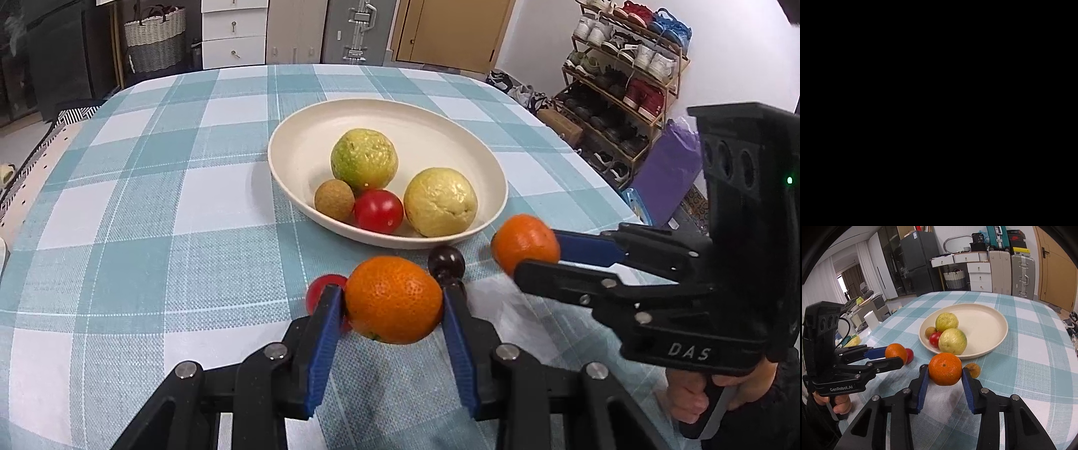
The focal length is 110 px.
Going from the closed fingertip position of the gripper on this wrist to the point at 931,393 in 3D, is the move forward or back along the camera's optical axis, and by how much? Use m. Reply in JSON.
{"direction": "forward", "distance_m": 0.029}

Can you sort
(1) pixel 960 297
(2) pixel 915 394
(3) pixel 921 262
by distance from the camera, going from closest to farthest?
(2) pixel 915 394
(1) pixel 960 297
(3) pixel 921 262

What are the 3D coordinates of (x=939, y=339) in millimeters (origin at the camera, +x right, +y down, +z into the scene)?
(-10, -9, 181)

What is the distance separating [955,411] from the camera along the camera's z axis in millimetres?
130

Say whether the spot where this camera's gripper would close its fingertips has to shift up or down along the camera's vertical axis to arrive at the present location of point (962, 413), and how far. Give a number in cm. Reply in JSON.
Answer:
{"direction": "down", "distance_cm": 6.0}

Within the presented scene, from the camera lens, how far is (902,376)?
193mm

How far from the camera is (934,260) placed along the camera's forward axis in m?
1.424

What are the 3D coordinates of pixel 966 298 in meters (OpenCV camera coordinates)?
(0.093, -0.198, 0.415)

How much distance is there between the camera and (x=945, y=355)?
11.4cm

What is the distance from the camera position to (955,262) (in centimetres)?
133.4

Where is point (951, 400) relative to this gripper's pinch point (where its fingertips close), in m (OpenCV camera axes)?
(0.009, 0.047, 0.015)

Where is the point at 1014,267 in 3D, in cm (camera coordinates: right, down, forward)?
(96.2, -106.4, 91.8)

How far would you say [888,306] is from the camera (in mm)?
2505

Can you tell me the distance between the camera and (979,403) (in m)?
0.063

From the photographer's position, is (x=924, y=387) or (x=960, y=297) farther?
(x=960, y=297)

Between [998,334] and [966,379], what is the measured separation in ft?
0.546

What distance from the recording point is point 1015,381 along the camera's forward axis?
0.138 meters

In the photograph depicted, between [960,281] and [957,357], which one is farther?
[960,281]

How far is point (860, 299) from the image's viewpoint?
98.7cm

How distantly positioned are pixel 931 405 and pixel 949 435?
5.6 centimetres

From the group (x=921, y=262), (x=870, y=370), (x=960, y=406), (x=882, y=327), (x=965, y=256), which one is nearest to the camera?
(x=870, y=370)

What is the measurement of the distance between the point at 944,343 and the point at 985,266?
1653 mm

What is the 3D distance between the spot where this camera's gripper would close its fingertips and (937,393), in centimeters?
5.2

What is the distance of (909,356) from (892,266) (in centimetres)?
304.4

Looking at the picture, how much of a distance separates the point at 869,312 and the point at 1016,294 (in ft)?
5.900

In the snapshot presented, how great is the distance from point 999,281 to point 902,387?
1743mm

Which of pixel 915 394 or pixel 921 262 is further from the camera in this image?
pixel 921 262
